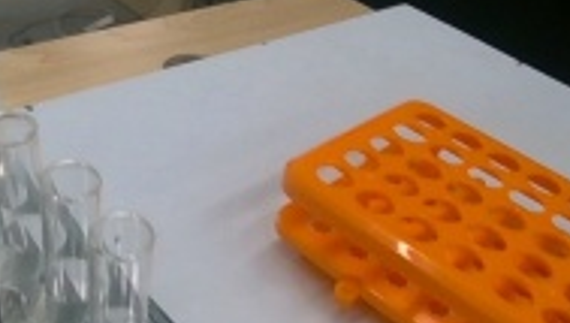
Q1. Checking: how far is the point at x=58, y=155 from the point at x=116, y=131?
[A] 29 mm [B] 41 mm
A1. [B] 41 mm

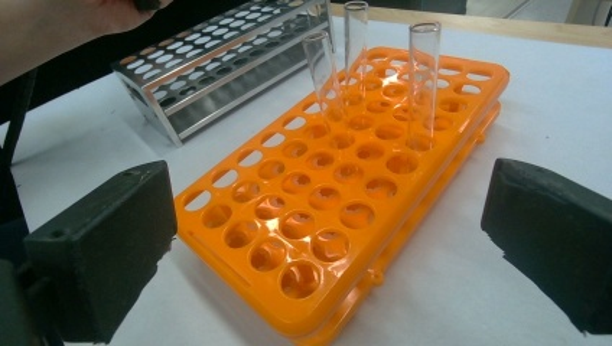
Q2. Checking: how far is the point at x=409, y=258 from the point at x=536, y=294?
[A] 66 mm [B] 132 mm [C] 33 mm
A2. [A] 66 mm

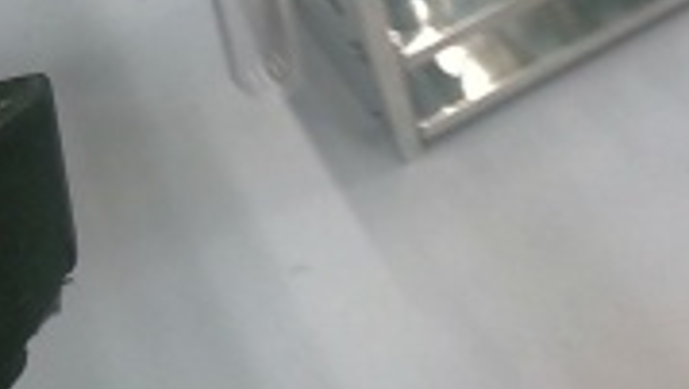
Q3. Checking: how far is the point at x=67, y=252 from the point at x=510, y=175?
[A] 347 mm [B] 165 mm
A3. [B] 165 mm

